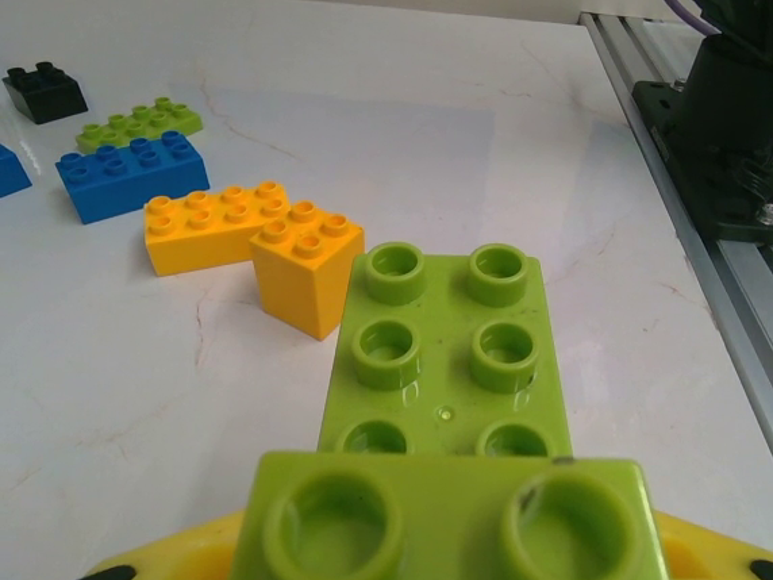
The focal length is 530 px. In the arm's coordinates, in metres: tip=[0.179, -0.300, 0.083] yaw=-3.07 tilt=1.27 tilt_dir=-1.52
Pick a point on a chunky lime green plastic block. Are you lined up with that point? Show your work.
Chunky lime green plastic block: at (361, 546)
Going straight down, the gripper lands at: (442, 510)
Gap right in the picture ≈ -0.010 m
Gap up in the picture ≈ -0.022 m
Picture right, in the arm's axes = (cos(yaw), sin(yaw)) = (cos(-3.07), sin(-3.07)) = (-0.997, -0.072)
Picture up, in the arm's axes = (-sin(yaw), cos(yaw)) = (0.072, -0.997)
Move = gap right * picture right + gap up * picture up = -0.010 * (-0.997, -0.072) + (-0.022) * (0.072, -0.997) = (0.008, 0.023) m
Goal = tip + move = (0.179, -0.300) + (0.008, 0.023) = (0.187, -0.277) m
Distance to move = sqrt(0.008^2 + 0.023^2) = 0.024 m
Lined up (within 0.02 m)? 0.024 >= 0.02, so no
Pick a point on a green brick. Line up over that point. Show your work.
Green brick: at (166, 116)
Going straight down, the gripper lands at: (442, 510)
Gap right in the picture ≈ -0.160 m
Gap up in the picture ≈ 0.268 m
Picture right, in the arm's axes = (cos(yaw), sin(yaw)) = (cos(-3.07), sin(-3.07)) = (-0.997, -0.072)
Picture up, in the arm's axes = (-sin(yaw), cos(yaw)) = (0.072, -0.997)
Move = gap right * picture right + gap up * picture up = -0.160 * (-0.997, -0.072) + 0.268 * (0.072, -0.997) = (0.179, -0.256) m
Goal = tip + move = (0.179, -0.300) + (0.179, -0.256) = (0.358, -0.556) m
Distance to move = sqrt(0.179^2 + (-0.256)^2) = 0.312 m
Already lined up (within 0.02 m)? 0.312 >= 0.02, so no
